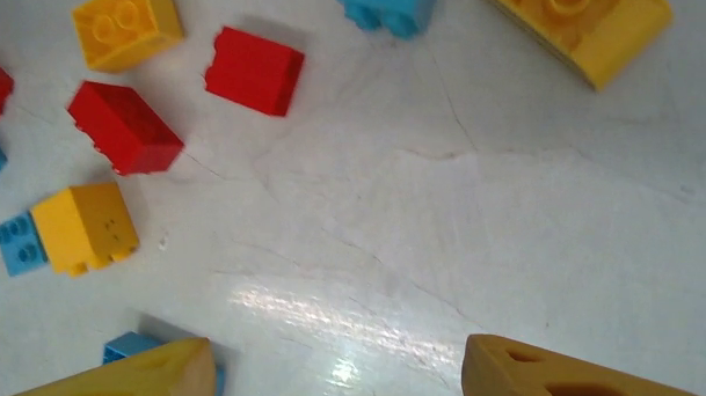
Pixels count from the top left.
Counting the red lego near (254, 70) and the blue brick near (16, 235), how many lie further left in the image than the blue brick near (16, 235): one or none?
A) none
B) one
A)
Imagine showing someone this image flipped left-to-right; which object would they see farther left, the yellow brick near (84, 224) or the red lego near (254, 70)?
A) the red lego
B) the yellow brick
A)
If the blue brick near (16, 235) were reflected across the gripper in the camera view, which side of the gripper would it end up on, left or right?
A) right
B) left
A)
